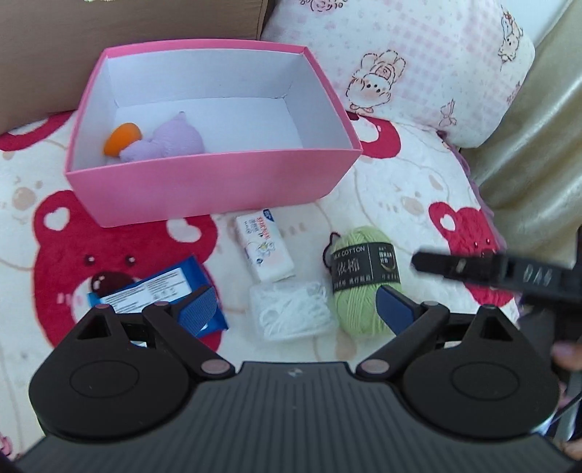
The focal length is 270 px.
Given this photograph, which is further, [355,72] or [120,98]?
[355,72]

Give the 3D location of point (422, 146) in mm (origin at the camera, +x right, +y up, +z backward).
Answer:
(264, 159, -494)

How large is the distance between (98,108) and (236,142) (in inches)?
7.58

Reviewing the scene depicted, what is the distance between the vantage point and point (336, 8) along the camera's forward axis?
299 mm

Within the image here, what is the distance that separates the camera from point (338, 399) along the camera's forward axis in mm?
48

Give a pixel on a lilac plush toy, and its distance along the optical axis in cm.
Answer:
[171, 140], 28.4 cm

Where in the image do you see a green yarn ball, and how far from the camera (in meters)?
[360,280], 0.253 meters

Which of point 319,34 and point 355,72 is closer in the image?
point 319,34

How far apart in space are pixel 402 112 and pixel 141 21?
48.7cm

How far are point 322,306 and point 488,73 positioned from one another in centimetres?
58.7

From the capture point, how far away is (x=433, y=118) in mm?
505

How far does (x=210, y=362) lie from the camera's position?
60 mm

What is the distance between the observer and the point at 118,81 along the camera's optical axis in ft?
0.916

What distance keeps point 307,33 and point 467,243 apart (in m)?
0.434

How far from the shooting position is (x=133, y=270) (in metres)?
0.245

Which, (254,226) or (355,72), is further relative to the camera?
(355,72)

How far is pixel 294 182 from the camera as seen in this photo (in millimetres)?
286

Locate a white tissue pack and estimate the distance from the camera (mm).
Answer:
(264,247), 289 mm

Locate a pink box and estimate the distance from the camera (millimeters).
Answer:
[204,189], 248 millimeters

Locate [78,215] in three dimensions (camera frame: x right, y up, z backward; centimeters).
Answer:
(-25.3, 1.0, -24.6)

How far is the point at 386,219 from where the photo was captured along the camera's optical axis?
37.6cm

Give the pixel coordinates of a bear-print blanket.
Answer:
(400, 175)

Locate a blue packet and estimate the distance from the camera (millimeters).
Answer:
[153, 287], 231 millimeters
